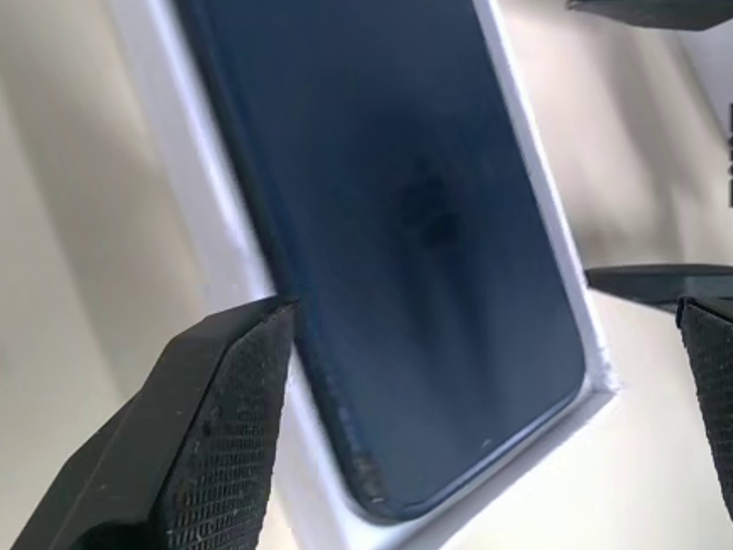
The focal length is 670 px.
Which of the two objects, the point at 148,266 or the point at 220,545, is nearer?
the point at 220,545

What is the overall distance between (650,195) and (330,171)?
176 mm

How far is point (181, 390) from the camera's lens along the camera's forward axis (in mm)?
72

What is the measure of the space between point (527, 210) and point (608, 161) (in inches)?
3.89

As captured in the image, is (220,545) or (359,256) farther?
(359,256)

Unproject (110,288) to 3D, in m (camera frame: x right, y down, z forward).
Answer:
(-0.048, 0.003, 0.131)

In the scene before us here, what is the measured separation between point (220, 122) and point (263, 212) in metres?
0.016

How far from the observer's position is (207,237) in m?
0.121

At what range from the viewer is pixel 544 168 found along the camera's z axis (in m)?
0.164

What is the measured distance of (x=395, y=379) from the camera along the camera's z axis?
0.402ft

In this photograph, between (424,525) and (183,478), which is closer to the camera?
(183,478)

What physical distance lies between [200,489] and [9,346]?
70 millimetres

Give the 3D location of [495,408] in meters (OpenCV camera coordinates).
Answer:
(0.027, 0.028, 0.138)

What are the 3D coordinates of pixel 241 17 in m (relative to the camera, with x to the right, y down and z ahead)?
(-0.021, -0.044, 0.114)

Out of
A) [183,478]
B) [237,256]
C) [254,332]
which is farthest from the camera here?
[237,256]

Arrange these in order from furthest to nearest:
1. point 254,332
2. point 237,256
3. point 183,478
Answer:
point 237,256 → point 254,332 → point 183,478

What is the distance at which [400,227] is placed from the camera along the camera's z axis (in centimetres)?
12.9

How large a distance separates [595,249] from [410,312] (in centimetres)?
12.2

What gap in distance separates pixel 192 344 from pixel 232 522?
0.068 ft

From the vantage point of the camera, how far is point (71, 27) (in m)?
0.134

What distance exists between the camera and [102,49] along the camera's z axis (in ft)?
0.447

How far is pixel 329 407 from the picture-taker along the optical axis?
4.50 inches

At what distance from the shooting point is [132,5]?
117mm
